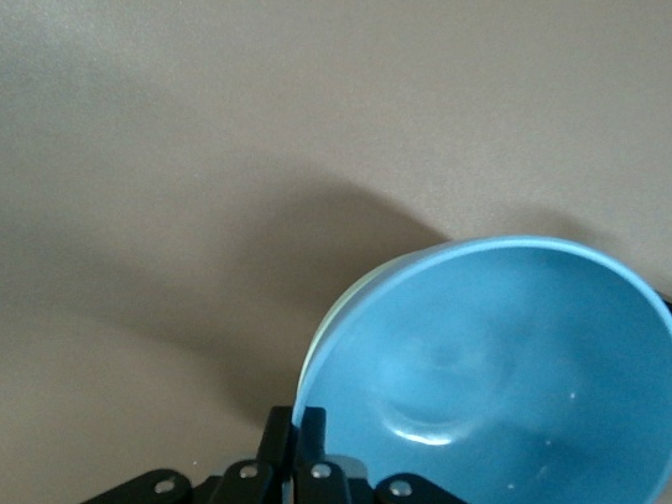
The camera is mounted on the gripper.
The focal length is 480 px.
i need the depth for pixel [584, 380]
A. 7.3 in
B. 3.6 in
A
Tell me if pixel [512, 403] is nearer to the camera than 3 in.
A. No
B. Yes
A
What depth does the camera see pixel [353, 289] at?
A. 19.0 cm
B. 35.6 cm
A
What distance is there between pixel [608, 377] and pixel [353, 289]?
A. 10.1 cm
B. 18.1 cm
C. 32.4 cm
A
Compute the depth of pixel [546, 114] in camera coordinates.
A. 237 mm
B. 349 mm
A
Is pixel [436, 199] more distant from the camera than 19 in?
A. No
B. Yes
A
